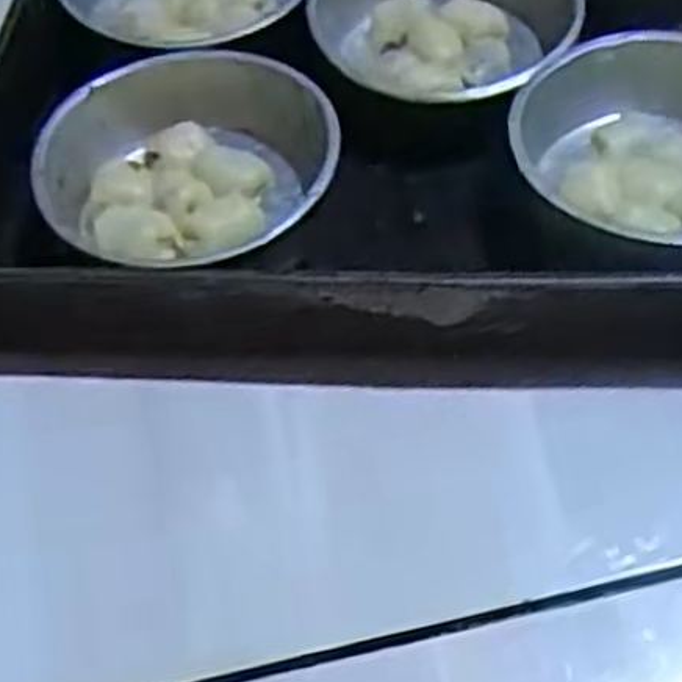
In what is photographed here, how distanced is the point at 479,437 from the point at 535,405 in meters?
0.035

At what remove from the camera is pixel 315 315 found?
50.6cm

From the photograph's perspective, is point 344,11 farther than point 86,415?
Yes

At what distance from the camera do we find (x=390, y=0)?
2.193 ft

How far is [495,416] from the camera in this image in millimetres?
527

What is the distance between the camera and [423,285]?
49.0 cm

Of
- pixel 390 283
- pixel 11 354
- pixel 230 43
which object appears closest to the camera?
pixel 390 283

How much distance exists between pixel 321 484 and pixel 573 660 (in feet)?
0.587

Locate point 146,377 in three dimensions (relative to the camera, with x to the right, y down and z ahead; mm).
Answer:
(-96, 18, 541)

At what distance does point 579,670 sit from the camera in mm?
430

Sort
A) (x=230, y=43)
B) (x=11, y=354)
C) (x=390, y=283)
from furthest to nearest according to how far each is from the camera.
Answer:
1. (x=230, y=43)
2. (x=11, y=354)
3. (x=390, y=283)

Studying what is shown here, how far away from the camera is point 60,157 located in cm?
61.4

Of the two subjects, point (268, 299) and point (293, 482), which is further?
point (293, 482)

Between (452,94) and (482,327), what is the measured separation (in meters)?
0.156

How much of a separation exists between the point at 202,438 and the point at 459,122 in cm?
22.3

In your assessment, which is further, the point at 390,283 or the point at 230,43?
the point at 230,43

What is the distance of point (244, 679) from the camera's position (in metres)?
0.448

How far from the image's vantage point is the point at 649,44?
57.8cm

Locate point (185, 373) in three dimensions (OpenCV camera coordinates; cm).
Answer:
(-7.6, 1.6, 53.7)

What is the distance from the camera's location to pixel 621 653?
432mm

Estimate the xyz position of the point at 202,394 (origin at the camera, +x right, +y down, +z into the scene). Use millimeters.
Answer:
(-69, 27, 543)

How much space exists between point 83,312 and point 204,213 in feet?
0.286

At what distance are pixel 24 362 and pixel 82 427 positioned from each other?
47mm
